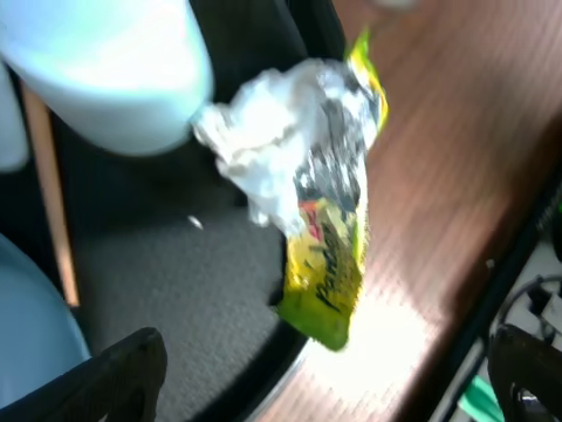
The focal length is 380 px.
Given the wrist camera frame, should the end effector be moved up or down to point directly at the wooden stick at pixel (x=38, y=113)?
up
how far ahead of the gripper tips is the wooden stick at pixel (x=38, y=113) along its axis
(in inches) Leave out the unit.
4.0
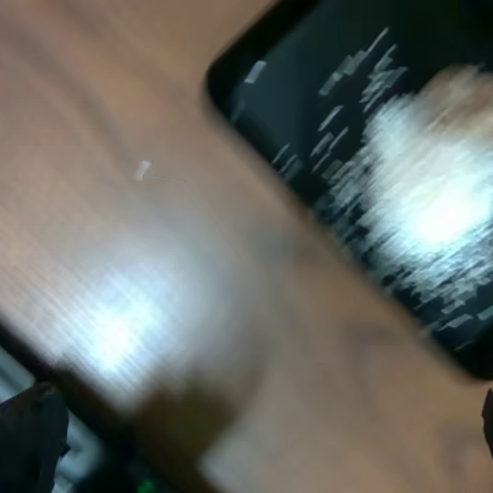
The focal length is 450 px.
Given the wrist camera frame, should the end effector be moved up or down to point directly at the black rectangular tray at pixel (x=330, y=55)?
up
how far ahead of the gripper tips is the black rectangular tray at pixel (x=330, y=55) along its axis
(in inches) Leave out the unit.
10.0
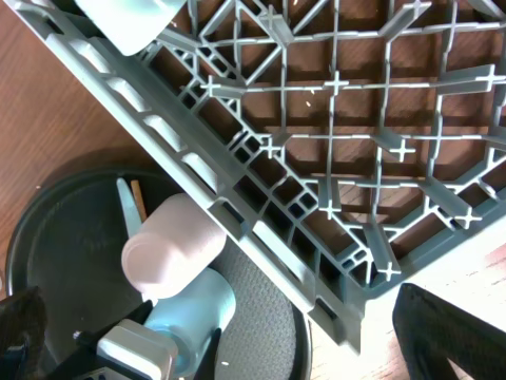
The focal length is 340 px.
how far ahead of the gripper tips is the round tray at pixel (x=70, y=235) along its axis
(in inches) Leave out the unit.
10.2
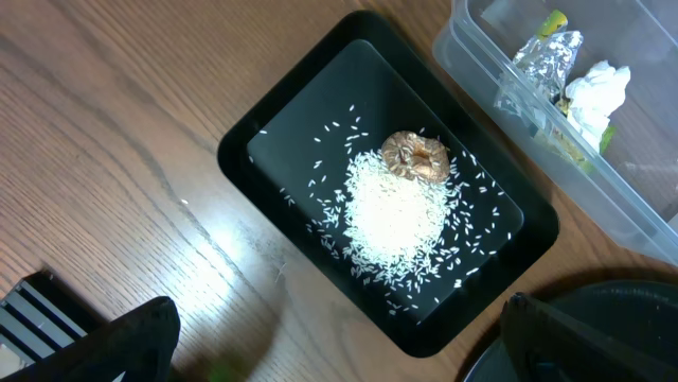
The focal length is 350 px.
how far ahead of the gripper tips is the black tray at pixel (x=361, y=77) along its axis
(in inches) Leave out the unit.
10.5
